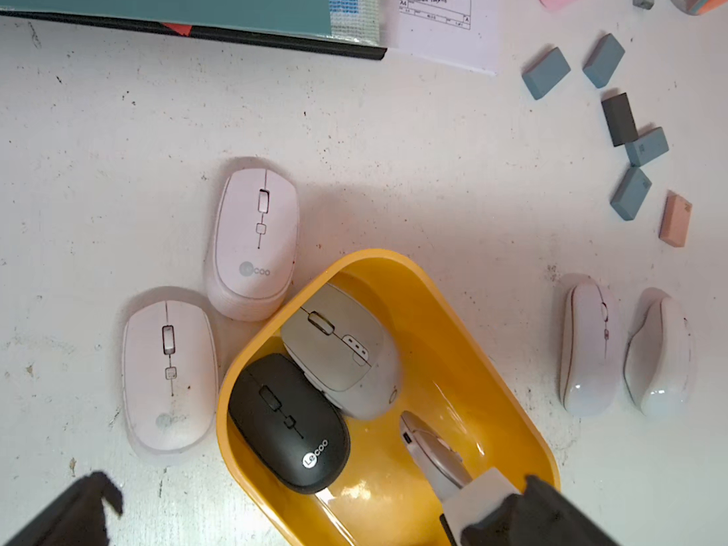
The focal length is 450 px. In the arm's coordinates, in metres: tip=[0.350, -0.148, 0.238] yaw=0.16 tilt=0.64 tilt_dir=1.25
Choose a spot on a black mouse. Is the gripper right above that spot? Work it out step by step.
Black mouse: pixel (291, 424)
Spot straight below the gripper: (206, 366)
Error right in the image: about 0.056 m
Error up in the image: about -0.038 m
Image right, in the arm's axes = (cos(yaw), sin(yaw)) = (cos(0.16), sin(0.16)) = (0.987, 0.159)
Image up, in the arm's axes = (-sin(yaw), cos(yaw)) = (-0.159, 0.987)
Move = error right * image right + error up * image up = 0.056 * (0.987, 0.159) + (-0.038) * (-0.159, 0.987) = (0.061, -0.029) m
Goal = tip + move = (0.350, -0.148) + (0.061, -0.029) = (0.411, -0.177) m
Length of the move = sqrt(0.061^2 + (-0.029)^2) = 0.068 m
Lined up (within 0.02 m)? 0.068 >= 0.02, so no
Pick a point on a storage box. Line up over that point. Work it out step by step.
Storage box: pixel (366, 533)
Spot straight below the gripper: (206, 366)
Error right in the image: about 0.123 m
Error up in the image: about -0.127 m
Image right, in the arm's axes = (cos(yaw), sin(yaw)) = (cos(0.16), sin(0.16)) = (0.987, 0.159)
Image up, in the arm's axes = (-sin(yaw), cos(yaw)) = (-0.159, 0.987)
Move = error right * image right + error up * image up = 0.123 * (0.987, 0.159) + (-0.127) * (-0.159, 0.987) = (0.142, -0.106) m
Goal = tip + move = (0.350, -0.148) + (0.142, -0.106) = (0.492, -0.254) m
Length of the move = sqrt(0.142^2 + (-0.106)^2) = 0.177 m
Lined up already (within 0.02 m)? 0.177 >= 0.02, so no
